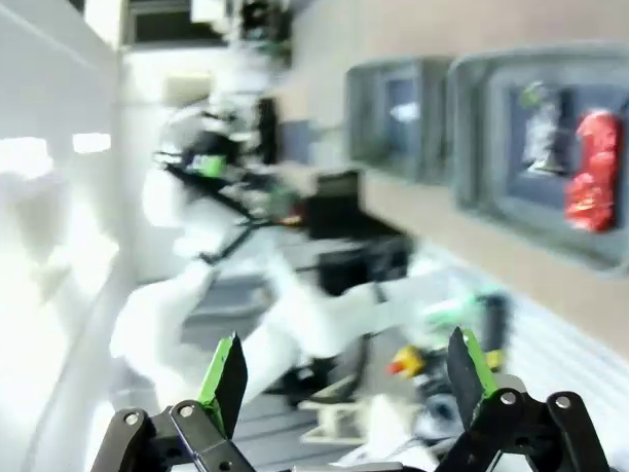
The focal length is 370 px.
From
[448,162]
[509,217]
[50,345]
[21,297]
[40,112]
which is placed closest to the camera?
[509,217]

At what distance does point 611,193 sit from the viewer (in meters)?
0.288

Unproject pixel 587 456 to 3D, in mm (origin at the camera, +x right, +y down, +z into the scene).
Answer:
(68, 54, 64)

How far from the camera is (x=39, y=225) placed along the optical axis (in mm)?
2360

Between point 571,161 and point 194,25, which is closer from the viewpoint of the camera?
point 571,161

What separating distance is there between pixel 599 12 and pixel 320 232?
176.6 cm

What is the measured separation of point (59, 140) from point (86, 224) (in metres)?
0.981

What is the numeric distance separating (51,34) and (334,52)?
2817 millimetres

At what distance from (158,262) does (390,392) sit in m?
6.103

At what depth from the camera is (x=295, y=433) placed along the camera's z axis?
318.3cm

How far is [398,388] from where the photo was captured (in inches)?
42.41

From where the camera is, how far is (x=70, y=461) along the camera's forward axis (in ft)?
6.366

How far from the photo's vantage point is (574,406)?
80mm

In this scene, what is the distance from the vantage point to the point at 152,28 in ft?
18.065

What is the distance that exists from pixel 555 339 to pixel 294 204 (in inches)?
68.73

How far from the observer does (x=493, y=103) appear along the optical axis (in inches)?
18.43

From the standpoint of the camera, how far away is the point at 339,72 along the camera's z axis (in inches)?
135.41

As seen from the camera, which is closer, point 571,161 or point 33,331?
point 571,161

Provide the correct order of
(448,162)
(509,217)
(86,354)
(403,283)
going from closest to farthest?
1. (509,217)
2. (448,162)
3. (403,283)
4. (86,354)

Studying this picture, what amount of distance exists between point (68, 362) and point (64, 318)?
36.4 cm

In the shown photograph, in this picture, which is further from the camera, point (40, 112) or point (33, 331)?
point (40, 112)

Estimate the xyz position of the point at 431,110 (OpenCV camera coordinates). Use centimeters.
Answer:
(18.1, -19.5, 54.7)

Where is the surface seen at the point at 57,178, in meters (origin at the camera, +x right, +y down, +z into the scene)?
(-2.282, -0.522, 2.778)
